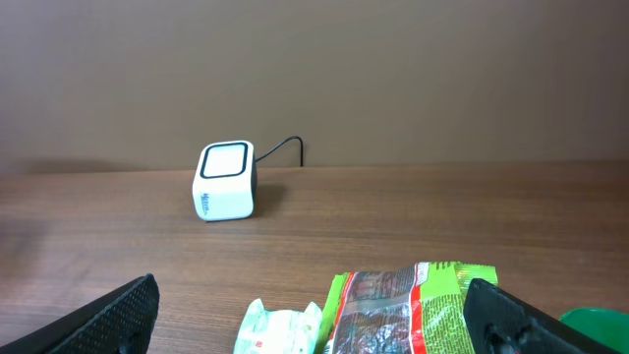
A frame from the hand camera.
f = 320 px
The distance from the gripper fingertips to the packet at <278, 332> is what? Roughly 195 mm.
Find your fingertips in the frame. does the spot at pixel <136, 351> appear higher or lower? Lower.
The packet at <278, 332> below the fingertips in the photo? Yes.
